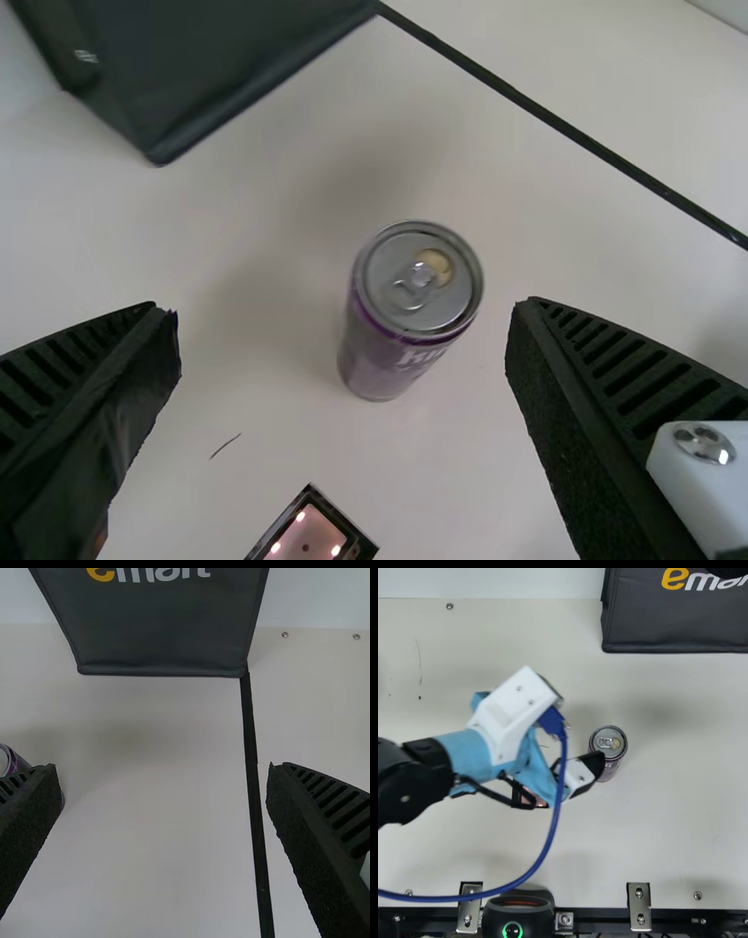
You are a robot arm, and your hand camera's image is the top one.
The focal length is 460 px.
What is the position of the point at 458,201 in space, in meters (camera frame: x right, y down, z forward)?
(0.072, -0.061, 0.387)

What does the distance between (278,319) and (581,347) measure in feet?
0.844

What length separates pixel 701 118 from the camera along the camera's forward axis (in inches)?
18.43

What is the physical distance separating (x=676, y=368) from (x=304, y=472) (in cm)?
25.5

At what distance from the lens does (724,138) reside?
1.513ft

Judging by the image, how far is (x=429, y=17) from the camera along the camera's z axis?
471mm

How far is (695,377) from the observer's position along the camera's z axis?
7.9 cm

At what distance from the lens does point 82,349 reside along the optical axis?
9.3 cm

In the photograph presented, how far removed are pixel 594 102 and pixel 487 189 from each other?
170 mm

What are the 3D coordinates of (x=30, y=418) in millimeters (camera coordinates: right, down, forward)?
(-57, 24, 75)

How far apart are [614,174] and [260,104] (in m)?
0.329

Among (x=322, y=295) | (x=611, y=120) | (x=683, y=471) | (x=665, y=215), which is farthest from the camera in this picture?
(x=611, y=120)

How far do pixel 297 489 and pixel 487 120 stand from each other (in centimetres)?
34.9

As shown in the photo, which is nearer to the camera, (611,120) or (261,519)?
(261,519)

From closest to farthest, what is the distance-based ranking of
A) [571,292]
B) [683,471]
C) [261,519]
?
[683,471] → [261,519] → [571,292]

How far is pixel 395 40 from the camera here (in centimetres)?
45.3

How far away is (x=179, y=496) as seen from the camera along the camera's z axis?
10.85 inches

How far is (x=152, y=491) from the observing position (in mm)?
275

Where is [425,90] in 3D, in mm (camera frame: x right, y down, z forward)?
(49, -173, 431)

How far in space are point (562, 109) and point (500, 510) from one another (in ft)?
1.194

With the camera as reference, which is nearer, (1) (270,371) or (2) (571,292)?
(1) (270,371)

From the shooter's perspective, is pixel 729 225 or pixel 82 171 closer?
pixel 82 171

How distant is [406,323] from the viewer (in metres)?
0.197
